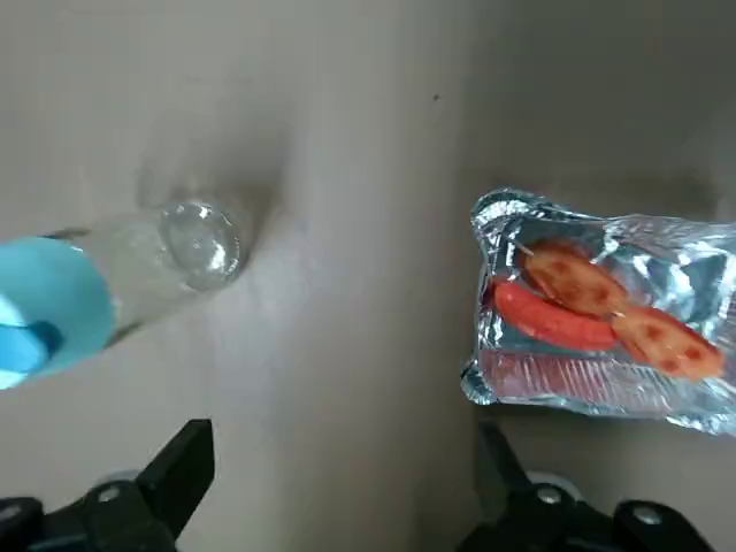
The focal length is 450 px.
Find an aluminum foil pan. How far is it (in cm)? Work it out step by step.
Pixel: (673, 263)
Endpoints: (592, 414), (617, 218)
Span in the image = √((617 − 592)² + (414 − 218)²) = 198 px
Physical span ≈ 16.0 cm
Depth = focal length × physical span / span in the image = 450 × 16.0 / 198 = 36.4 cm
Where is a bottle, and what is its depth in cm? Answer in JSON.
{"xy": [81, 288], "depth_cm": 21.5}
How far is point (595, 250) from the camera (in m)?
0.34
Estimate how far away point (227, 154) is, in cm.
36.0
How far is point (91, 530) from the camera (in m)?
0.08
